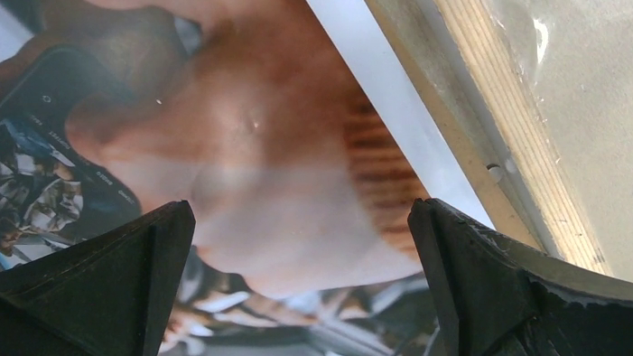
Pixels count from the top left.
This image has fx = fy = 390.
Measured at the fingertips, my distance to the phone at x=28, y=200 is 0.110 meters.
